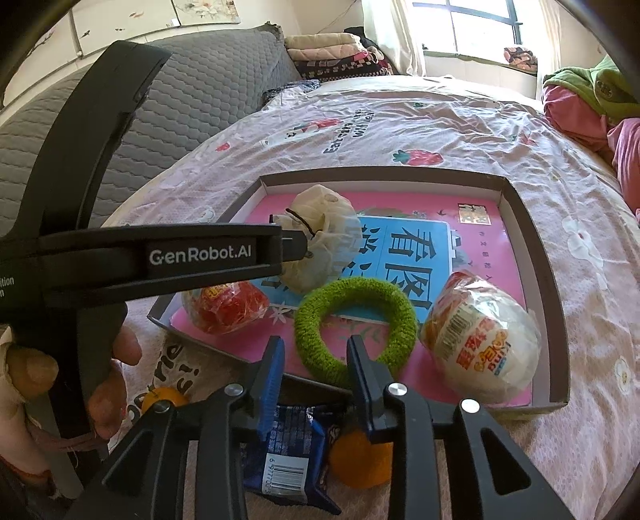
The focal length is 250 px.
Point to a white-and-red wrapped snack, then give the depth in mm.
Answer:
(480,344), 81 mm

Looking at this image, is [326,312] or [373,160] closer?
[326,312]

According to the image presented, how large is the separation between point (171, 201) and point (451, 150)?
1.634 feet

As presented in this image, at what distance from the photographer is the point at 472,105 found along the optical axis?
1.442 feet

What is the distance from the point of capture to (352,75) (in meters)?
1.254

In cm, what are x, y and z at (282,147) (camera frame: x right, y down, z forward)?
(-6.6, -25.1, 41.3)

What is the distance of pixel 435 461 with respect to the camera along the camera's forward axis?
4.4 centimetres

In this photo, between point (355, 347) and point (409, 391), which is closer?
point (409, 391)

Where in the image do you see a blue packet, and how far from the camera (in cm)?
(288, 456), 9.7 cm

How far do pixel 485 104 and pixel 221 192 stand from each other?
0.731 m

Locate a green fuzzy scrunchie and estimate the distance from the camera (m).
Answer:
[356,320], 0.161 m

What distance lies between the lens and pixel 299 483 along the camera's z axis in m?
0.086

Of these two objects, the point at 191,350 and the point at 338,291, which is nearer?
the point at 338,291

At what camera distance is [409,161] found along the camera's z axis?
11.81 inches

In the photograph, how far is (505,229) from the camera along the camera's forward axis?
177mm

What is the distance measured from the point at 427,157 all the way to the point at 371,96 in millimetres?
468

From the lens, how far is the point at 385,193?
0.827 feet

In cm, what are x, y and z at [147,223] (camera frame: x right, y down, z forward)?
(-31.6, -10.6, 36.7)

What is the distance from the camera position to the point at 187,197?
37.2 cm

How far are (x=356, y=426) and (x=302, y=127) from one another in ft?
1.821
